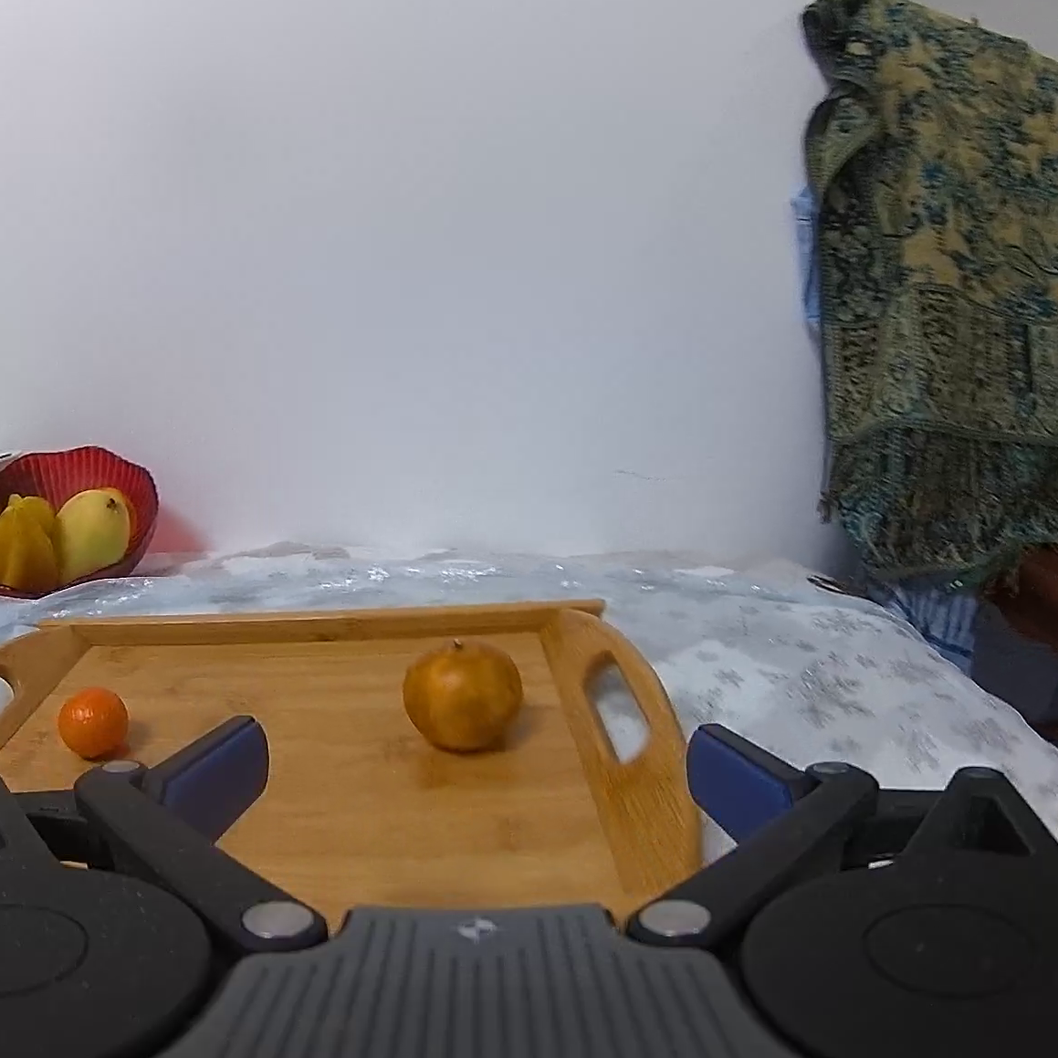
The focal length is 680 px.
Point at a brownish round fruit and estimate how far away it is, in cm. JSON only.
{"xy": [463, 697], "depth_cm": 28.5}
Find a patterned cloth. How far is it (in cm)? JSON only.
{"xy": [990, 298], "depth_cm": 52.3}
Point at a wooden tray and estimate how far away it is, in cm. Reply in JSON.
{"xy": [342, 827], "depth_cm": 25.3}
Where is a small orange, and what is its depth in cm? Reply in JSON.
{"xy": [93, 722], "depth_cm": 27.9}
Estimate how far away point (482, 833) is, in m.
0.250
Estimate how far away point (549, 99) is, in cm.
58.0
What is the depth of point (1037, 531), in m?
0.537
